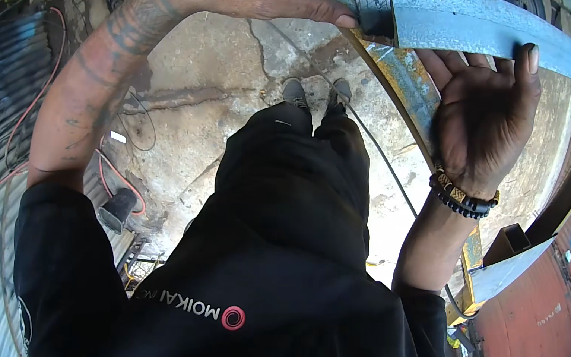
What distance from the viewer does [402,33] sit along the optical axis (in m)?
0.078

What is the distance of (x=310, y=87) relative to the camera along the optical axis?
3.489 ft

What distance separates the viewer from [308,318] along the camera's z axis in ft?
0.540

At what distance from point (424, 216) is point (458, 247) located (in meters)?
0.059

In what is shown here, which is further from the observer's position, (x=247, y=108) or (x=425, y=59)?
(x=247, y=108)

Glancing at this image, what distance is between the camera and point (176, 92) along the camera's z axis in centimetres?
109.8

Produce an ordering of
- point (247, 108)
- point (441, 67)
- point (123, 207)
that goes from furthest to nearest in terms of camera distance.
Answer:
point (123, 207) > point (247, 108) > point (441, 67)

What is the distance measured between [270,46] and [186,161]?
0.866 m

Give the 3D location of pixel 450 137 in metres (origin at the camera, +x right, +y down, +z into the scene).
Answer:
(0.138, -0.034, 0.153)

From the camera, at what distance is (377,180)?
1364 millimetres

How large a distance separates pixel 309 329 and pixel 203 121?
1.218 meters

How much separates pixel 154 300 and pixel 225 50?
110.5 centimetres

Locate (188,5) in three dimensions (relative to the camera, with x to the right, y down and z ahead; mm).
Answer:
(-61, -110, 105)

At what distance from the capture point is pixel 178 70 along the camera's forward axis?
1018 mm

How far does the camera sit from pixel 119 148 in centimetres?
130.7

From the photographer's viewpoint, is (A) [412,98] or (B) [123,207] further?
(B) [123,207]

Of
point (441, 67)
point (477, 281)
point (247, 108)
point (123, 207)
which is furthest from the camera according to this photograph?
point (123, 207)

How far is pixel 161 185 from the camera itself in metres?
1.469

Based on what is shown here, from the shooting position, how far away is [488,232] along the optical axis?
4.918 ft

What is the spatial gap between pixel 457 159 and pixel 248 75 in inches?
41.73

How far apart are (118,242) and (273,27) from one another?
2.000 m

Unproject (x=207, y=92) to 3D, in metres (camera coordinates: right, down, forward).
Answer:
(-0.403, -0.449, 1.087)
